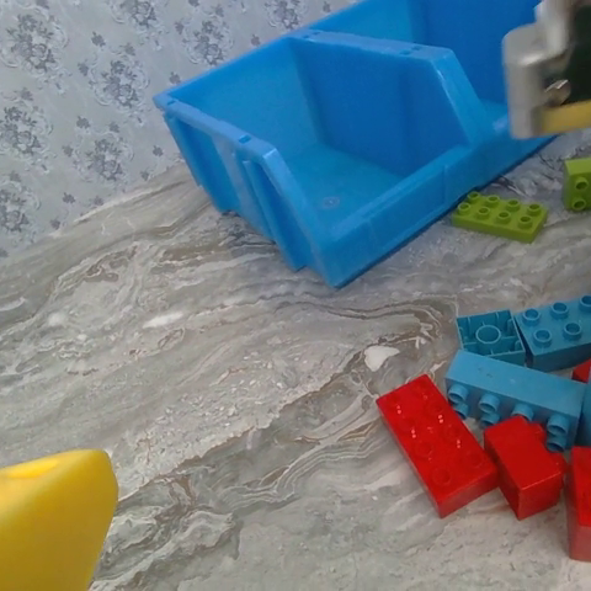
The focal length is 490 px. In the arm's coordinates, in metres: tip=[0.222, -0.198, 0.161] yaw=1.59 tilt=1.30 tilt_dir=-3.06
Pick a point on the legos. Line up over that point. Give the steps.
Legos: pixel (525, 394)
Where the gripper would land: below the picture
Offset right in the picture ≈ 0.058 m
Offset up in the picture ≈ 0.093 m
Picture right, in the arm's axes = (cos(yaw), sin(yaw)) = (cos(1.59), sin(1.59)) = (-0.019, 1.000)
Picture up, in the arm's axes = (-sin(yaw), cos(yaw)) = (-1.000, -0.019)
Move = offset right · picture right + offset up · picture up = 0.058 · (-0.019, 1.000) + 0.093 · (-1.000, -0.019) = (-0.094, 0.056) m
Goal = tip + move = (0.222, -0.198) + (-0.094, 0.056) = (0.128, -0.142) m
Distance to move = √((-0.094)² + 0.056²) = 0.109 m
Lined up before moving (within 0.02 m)? 0.109 ≥ 0.02, so no
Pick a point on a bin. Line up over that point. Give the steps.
Bin: pixel (352, 160)
Where the gripper would land: below the picture
Offset right in the picture ≈ -0.027 m
Offset up in the picture ≈ 0.402 m
Picture right, in the arm's axes = (cos(yaw), sin(yaw)) = (cos(1.59), sin(1.59)) = (-0.019, 1.000)
Picture up, in the arm's axes = (-sin(yaw), cos(yaw)) = (-1.000, -0.019)
Move = offset right · picture right + offset up · picture up = -0.027 · (-0.019, 1.000) + 0.402 · (-1.000, -0.019) = (-0.401, -0.035) m
Goal = tip + move = (0.222, -0.198) + (-0.401, -0.035) = (-0.179, -0.233) m
Distance to move = √((-0.401)² + (-0.035)²) = 0.403 m
Lined up before moving (within 0.02 m)? 0.403 ≥ 0.02, so no
